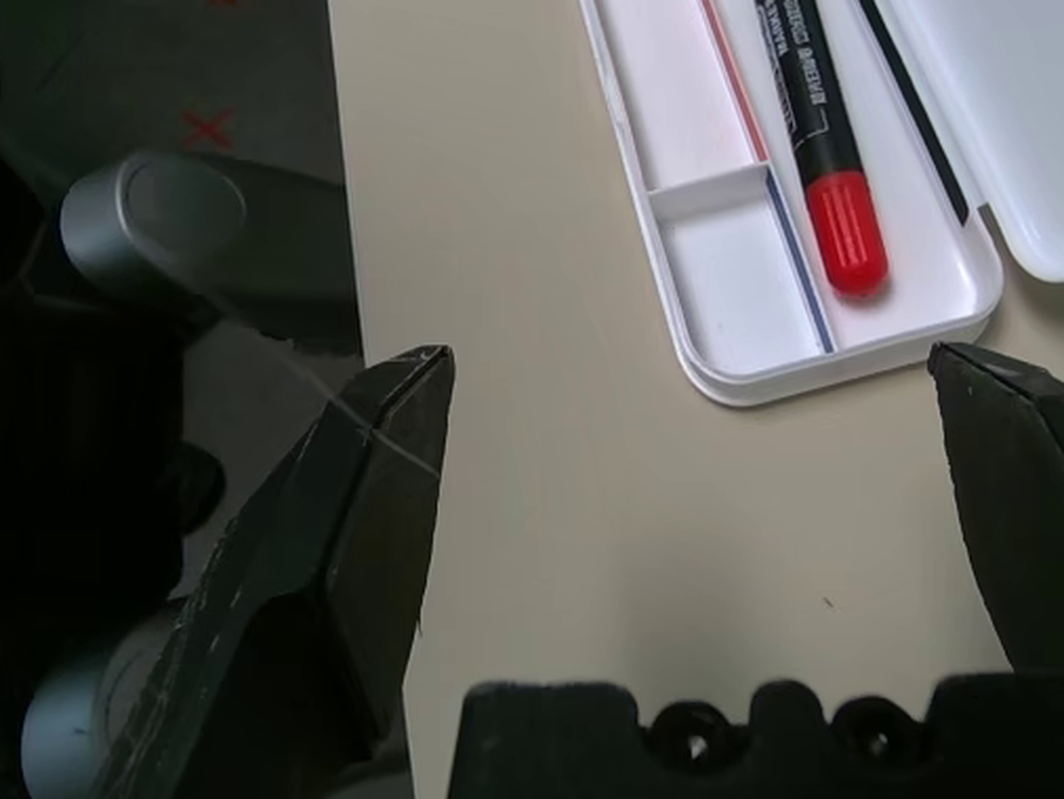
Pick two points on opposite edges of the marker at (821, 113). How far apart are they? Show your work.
Real span ≈ 1.6 cm
Edge pixels: (787, 123), (844, 108)
Apparent span = √((844 − 787)² + (123 − 108)²) = 59 px
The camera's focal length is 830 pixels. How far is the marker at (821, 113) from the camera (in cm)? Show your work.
Depth = focal length × real span / apparent span = 830 × 1.6 / 59 = 22.5 cm
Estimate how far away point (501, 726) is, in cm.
5.9
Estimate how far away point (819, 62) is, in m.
0.237
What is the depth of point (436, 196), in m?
0.255
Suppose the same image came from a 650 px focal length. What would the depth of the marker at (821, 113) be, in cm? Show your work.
Depth = focal length × real span / apparent span = 650 × 1.6 / 59 = 17.6 cm
